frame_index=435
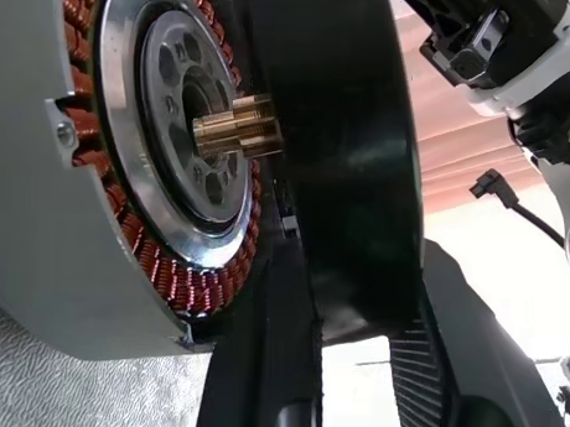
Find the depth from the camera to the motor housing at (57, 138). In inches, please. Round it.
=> 3 inches
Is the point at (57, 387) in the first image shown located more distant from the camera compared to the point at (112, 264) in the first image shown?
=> yep
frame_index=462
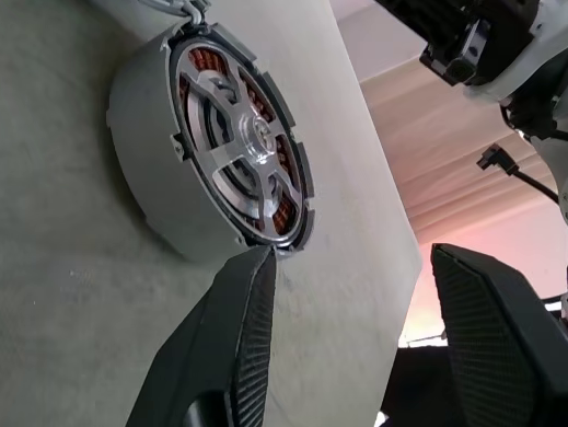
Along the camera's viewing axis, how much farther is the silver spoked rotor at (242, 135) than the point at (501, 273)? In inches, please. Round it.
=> 4 inches
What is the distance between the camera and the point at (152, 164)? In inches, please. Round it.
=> 5 inches
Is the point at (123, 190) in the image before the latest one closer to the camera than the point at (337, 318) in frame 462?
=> yep
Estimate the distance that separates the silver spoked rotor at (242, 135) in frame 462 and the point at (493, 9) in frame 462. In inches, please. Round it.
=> 5 inches
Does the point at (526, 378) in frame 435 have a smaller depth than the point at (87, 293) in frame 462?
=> yep
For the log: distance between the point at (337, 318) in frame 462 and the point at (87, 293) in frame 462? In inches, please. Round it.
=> 7 inches
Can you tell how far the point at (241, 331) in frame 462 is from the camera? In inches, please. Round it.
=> 3 inches
